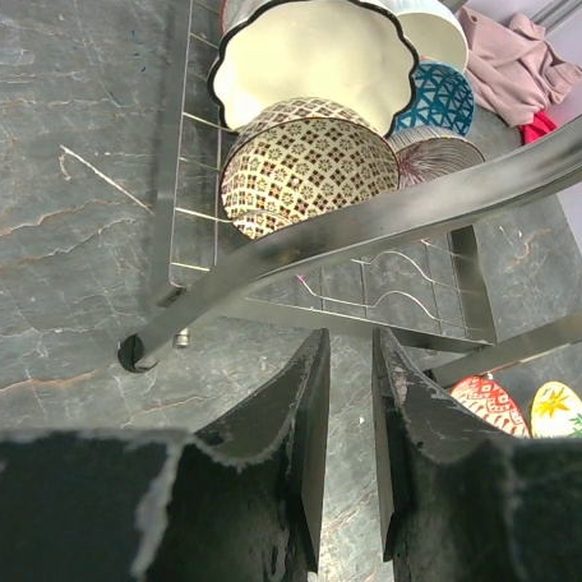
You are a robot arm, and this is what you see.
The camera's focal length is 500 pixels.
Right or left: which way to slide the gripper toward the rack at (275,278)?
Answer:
left
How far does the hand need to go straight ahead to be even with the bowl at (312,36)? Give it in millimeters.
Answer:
249 millimeters
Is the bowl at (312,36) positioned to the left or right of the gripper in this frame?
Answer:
left
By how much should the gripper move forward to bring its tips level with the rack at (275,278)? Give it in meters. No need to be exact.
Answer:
0.05 meters
